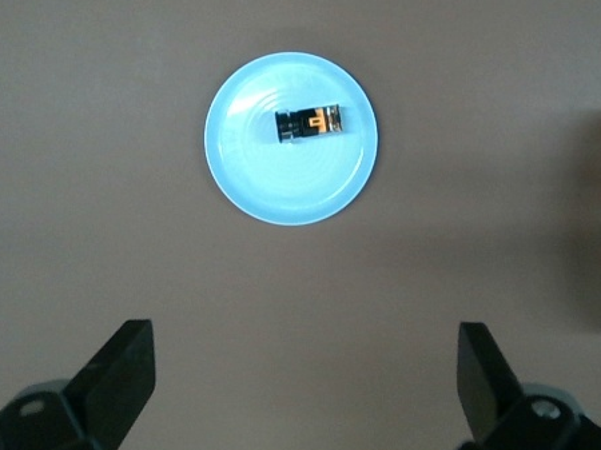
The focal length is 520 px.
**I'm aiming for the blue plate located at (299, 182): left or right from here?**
left

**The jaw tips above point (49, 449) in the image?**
yes

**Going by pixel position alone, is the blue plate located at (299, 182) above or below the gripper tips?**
above

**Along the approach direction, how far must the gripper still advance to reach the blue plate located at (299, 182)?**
409 mm

